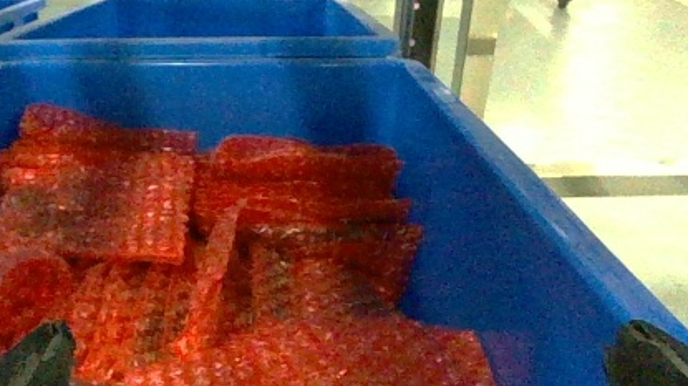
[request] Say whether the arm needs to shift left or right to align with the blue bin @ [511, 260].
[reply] right
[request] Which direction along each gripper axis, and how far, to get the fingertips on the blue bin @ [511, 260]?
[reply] right by 3.5in, then down by 3.9in, then forward by 6.2in
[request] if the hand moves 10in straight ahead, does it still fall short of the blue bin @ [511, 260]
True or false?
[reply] false
